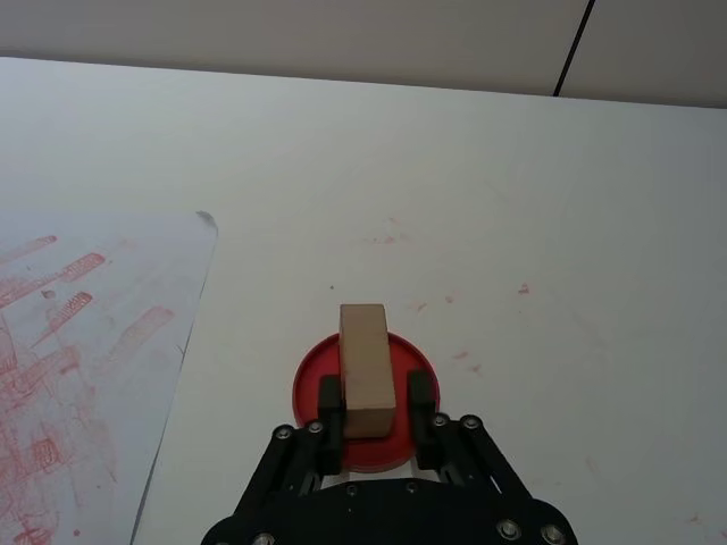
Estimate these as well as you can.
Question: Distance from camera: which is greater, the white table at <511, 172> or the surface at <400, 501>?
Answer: The white table at <511, 172> is deeper.

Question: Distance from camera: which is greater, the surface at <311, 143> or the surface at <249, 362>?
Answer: The surface at <311, 143> is deeper.

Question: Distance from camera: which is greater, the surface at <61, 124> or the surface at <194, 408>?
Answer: The surface at <61, 124> is deeper.

